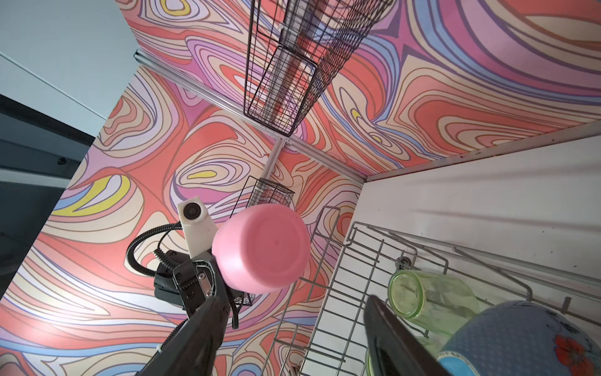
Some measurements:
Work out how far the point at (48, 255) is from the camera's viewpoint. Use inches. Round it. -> About 26 inches.
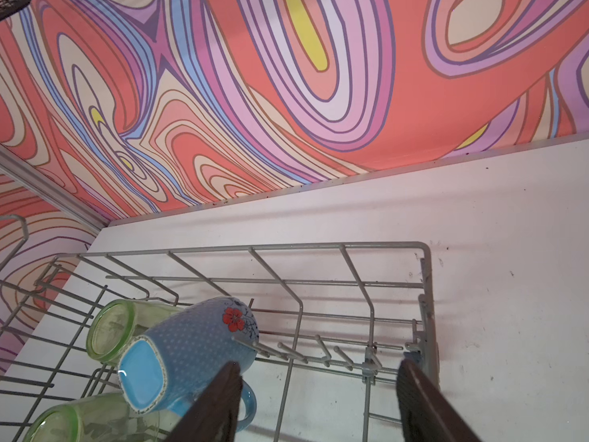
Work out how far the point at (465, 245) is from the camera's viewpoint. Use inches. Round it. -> About 13 inches.
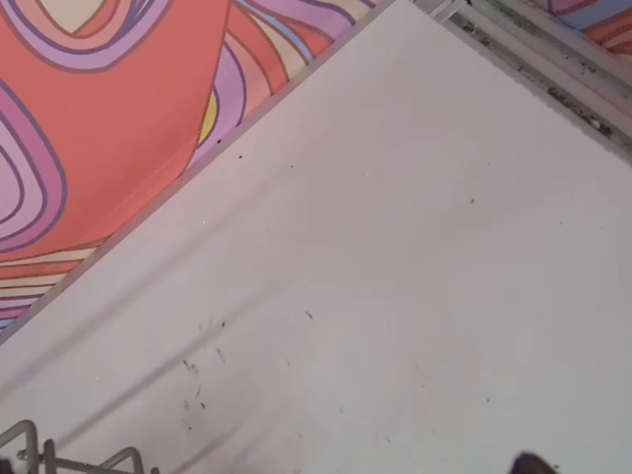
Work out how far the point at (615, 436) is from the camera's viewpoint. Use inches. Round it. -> About 11 inches.
